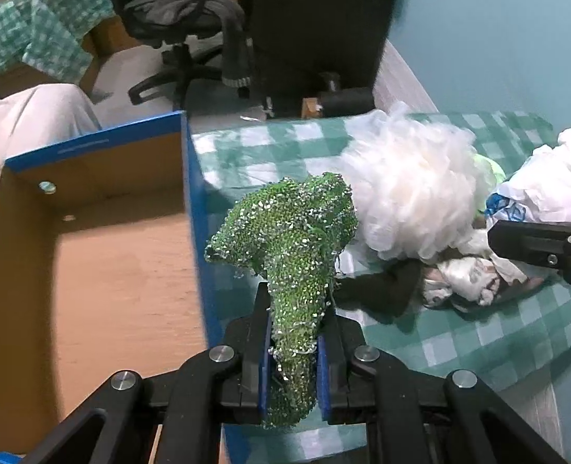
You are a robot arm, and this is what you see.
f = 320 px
* **depth of the fluffy white bath pouf at 417,192:** 0.245 meters
* **the green-checked tablecloth at 475,338 distance from the bundled white plastic bag at 563,187:** 0.247 meters
* **the fluffy white bath pouf at 417,192 / the open cardboard box at 93,244 distance:** 0.345 meters
